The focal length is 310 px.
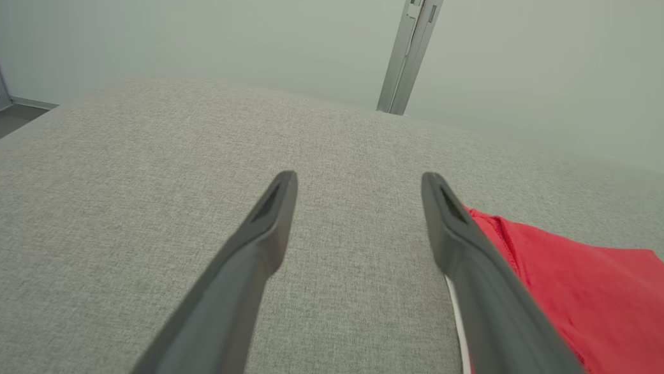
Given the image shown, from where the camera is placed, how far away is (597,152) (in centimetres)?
80.0

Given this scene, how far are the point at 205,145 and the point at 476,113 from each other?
2.237ft

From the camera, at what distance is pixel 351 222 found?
25.5 cm

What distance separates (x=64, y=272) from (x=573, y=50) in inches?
36.22

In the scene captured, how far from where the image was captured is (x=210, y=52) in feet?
2.36

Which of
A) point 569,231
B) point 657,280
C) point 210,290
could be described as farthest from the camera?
point 569,231

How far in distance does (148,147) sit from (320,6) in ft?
1.69

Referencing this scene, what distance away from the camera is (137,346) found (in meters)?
0.17

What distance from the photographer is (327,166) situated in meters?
0.31

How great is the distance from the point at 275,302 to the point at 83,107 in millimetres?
321

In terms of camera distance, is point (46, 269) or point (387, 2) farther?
point (387, 2)

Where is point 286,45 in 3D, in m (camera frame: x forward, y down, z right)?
(0.695, -0.324, -0.104)

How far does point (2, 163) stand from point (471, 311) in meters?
0.36

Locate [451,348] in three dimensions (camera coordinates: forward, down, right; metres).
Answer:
(0.194, 0.100, 0.074)

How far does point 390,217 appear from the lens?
26.6cm

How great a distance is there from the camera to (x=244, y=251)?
0.248 feet

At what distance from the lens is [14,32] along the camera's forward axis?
719mm

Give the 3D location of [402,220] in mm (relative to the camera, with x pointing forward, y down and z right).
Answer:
(266, 28, 60)

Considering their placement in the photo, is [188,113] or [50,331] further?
[188,113]

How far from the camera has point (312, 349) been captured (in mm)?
182

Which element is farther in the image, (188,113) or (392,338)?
(188,113)

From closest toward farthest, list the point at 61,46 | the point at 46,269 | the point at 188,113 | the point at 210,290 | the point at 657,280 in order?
1. the point at 210,290
2. the point at 46,269
3. the point at 657,280
4. the point at 188,113
5. the point at 61,46

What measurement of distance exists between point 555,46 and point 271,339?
818 millimetres
